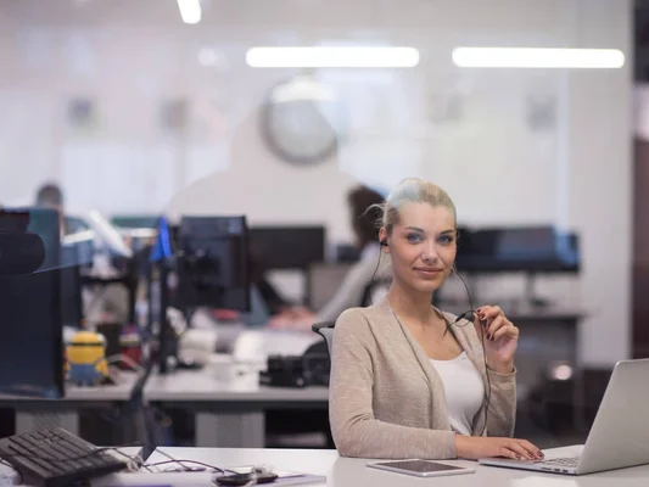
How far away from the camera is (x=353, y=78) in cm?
730

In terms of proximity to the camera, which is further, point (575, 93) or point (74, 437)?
point (575, 93)

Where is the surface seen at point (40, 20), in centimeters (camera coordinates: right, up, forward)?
(-197, 155, 727)

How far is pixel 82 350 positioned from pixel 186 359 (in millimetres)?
693

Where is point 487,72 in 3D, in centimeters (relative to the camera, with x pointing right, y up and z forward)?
(113, 119, 727)

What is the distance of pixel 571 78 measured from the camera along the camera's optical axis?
23.8ft

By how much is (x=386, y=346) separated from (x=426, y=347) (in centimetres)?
13

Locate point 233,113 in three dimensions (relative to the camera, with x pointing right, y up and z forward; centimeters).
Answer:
(-64, 90, 729)

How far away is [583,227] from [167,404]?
4426mm

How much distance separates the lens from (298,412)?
13.3 feet

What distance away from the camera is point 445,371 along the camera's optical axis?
246 cm

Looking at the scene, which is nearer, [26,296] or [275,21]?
[26,296]

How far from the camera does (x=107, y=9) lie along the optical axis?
284 inches

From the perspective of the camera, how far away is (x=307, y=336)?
16.9 feet

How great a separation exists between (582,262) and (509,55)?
5.00ft

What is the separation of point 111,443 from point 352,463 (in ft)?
5.02

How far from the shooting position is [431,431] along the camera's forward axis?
7.34 ft

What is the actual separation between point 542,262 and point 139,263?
3.18m

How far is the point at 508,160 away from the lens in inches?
288

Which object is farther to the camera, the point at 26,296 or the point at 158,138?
the point at 158,138

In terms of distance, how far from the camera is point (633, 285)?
7.36 metres
